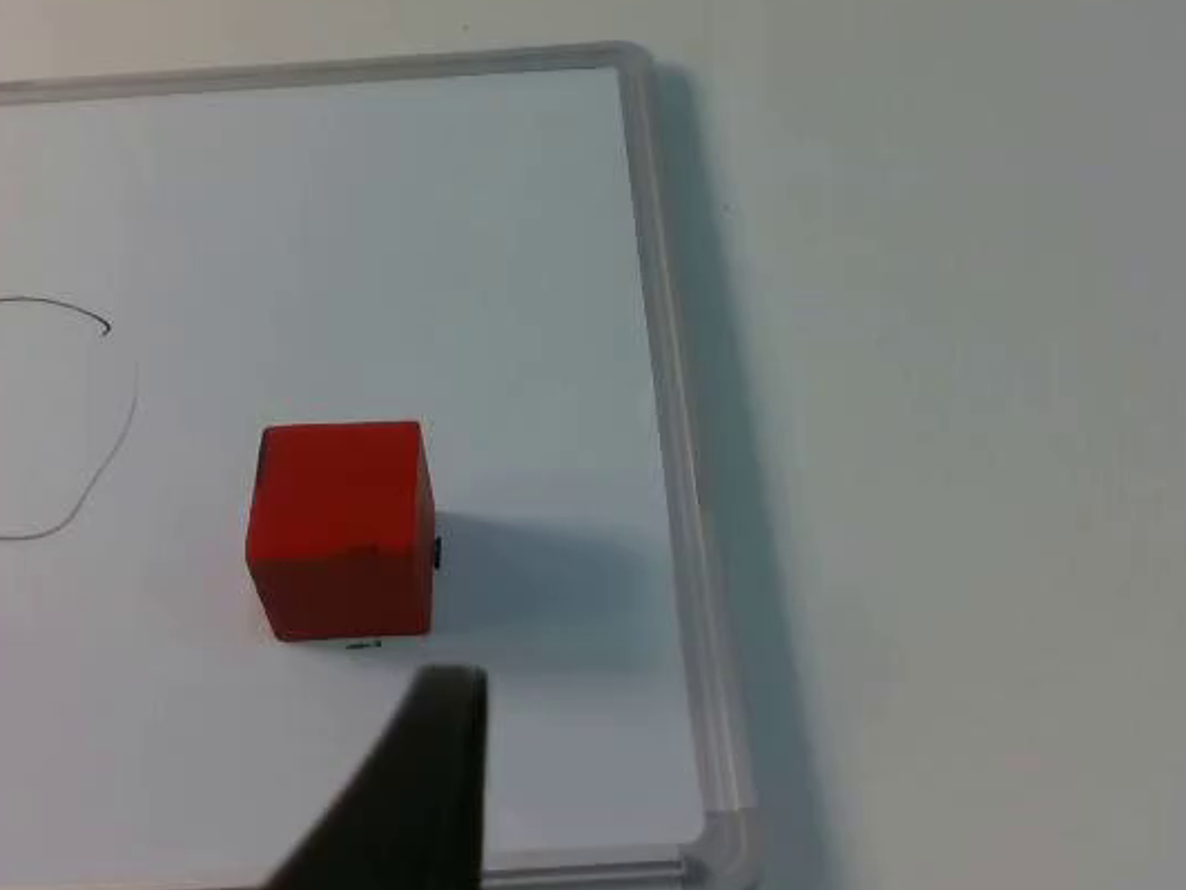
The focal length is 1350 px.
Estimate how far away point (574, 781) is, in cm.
39.4
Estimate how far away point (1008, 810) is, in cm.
38.6
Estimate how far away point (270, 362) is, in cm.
50.9
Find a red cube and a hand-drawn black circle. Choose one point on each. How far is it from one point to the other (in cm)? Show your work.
Red cube: at (342, 516), depth ≈ 39.1 cm
Hand-drawn black circle: at (10, 300), depth ≈ 53.9 cm
Offset in the image plane ≈ 16.8 cm
Depth offset = 53.9 − 39.1 = 14.8 cm
Distance = √(offset in the image plane² + depth offset²) = √(16.8² + 14.8²) = 22.4 cm
